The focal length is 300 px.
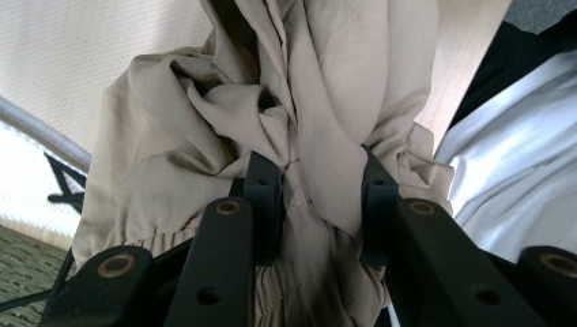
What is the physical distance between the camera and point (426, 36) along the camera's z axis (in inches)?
4.32

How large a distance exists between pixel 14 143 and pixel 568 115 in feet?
1.532

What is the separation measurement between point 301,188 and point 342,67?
4.0 cm

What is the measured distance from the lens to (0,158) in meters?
0.252

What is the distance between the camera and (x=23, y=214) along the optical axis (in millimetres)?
263

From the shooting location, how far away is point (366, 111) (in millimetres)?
97

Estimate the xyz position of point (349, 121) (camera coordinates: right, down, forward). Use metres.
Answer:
(0.020, -0.014, 0.097)

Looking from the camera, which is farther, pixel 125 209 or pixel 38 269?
pixel 38 269

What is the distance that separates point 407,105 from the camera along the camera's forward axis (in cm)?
12.0

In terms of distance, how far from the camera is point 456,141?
280 millimetres

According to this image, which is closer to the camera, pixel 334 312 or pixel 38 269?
pixel 334 312

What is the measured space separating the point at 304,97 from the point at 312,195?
1.20 inches

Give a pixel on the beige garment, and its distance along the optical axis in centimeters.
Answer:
(204,123), 11.5 centimeters

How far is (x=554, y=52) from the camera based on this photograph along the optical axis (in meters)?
0.281

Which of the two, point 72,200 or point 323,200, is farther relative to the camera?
point 72,200

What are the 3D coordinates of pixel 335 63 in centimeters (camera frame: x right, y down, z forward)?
(1.5, -3.2, 9.3)

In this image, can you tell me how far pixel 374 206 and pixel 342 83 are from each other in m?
0.039

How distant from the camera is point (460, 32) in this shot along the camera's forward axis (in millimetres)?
224
